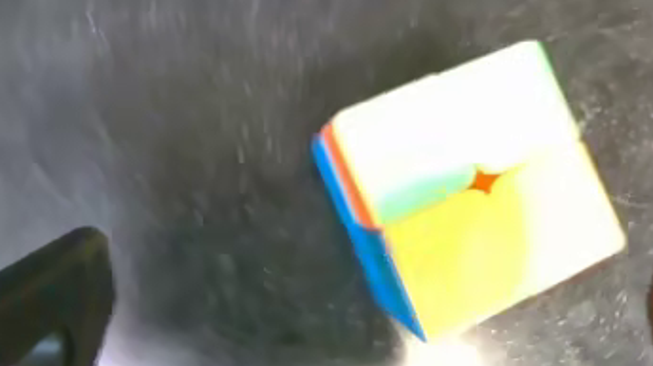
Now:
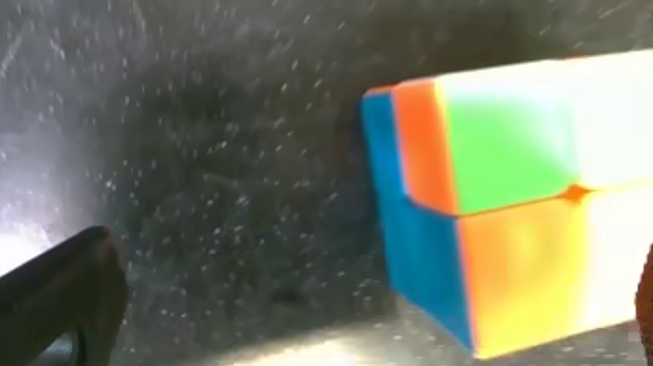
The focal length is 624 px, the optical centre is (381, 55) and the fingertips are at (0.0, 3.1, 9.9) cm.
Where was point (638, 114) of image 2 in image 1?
[524, 99]
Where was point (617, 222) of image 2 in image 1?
[530, 198]
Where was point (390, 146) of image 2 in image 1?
[335, 181]
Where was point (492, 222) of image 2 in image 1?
[413, 226]
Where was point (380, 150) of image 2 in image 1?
[332, 187]
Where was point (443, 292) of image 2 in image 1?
[395, 297]
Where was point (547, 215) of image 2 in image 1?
[462, 207]
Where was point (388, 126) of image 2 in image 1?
[328, 164]
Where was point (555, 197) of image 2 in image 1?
[466, 190]
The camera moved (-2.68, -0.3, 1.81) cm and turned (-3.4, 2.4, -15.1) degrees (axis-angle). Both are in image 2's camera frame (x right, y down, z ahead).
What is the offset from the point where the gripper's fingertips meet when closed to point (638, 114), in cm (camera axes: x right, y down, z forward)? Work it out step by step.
Same point in image 1: (524, 99)
Lens distortion: small
With the camera's turn undone = (524, 99) rotated by (3.4, -2.4, 15.1) degrees = (485, 94)
Shift in x = 485 - 638 = -153 px
Pixels from centre = 485 - 381 = 104 px
Depth = (focal length × move right - pixels from centre × move ahead) / shift = (624 × (-2.68) - 104 × 1.81) / (-153) = (-1672.32 - 188.24) / (-153) = -1860.56 / (-153) = 12.2 cm
Right of the camera = (x - centre x) × depth / focal length = (638 - 381) × 12.2 / 624 = 5.0 cm
Down from the camera = (y - centre y) × depth / focal length = (114 - 55) × 12.2 / 624 = 1.2 cm
Offset = (right, down, depth) - fingertips = (5.0, 1.2, 12.2) - (0.0, 3.1, 9.9) = (5.0, -1.9, 2.3) cm
Is that point where the fingertips would close? no
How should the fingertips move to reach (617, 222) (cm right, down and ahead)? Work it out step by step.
Same point in image 1: (530, 198)
Lens distortion: small
With the camera's turn undone = (530, 198) rotated by (3.4, -2.4, 15.1) degrees = (465, 189)
Shift in x = 465 - 617 = -152 px
Pixels from centre = 465 - 381 = 84 px
Depth = (focal length × move right - pixels from centre × move ahead) / shift = (624 × (-2.68) - 84 × 1.81) / (-152) = (-1672.32 - 152.04) / (-152) = -1824.36 / (-152) = 12.0 cm
Right of the camera = (x - centre x) × depth / focal length = (617 - 381) × 12.0 / 624 = 4.5 cm
Down from the camera = (y - centre y) × depth / focal length = (222 - 55) × 12.0 / 624 = 3.2 cm
Offset = (right, down, depth) - fingertips = (4.5, 3.2, 12.0) - (0.0, 3.1, 9.9) = (4.5, 0.1, 2.1) cm
Is that point where the fingertips would close? no
